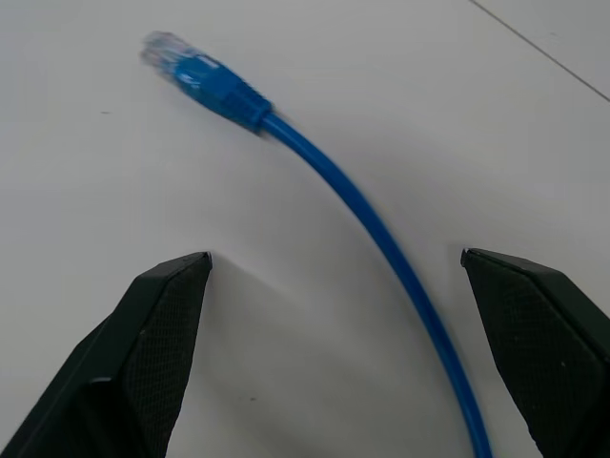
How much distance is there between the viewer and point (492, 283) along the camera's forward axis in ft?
0.285

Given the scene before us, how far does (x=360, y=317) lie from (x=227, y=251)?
42 millimetres

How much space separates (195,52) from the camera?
4.32 inches

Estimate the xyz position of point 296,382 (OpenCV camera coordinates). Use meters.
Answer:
(-0.001, 0.041, 0.103)

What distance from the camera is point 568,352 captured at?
6.2 cm

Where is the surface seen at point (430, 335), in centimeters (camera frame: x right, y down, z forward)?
(3.6, 2.9, 10.6)

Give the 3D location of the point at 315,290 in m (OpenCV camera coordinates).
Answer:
(0.004, 0.017, 0.107)

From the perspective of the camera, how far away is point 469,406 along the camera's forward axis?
4.03 inches

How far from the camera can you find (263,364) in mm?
101

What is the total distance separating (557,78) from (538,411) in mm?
119

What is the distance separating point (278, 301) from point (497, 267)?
0.183 feet

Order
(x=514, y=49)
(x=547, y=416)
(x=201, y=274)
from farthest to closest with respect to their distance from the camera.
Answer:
1. (x=514, y=49)
2. (x=201, y=274)
3. (x=547, y=416)

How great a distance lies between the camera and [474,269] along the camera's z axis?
0.308ft

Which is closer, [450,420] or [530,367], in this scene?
[530,367]

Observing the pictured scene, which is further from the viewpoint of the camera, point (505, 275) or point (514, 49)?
point (514, 49)

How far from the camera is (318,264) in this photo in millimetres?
108

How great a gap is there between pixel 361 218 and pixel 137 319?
0.217 ft

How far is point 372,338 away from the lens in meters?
0.106

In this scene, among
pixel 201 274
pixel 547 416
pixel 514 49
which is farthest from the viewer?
pixel 514 49

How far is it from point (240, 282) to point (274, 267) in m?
0.011

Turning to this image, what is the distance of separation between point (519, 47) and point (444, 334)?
4.15 inches

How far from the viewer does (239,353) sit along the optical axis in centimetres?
10.0
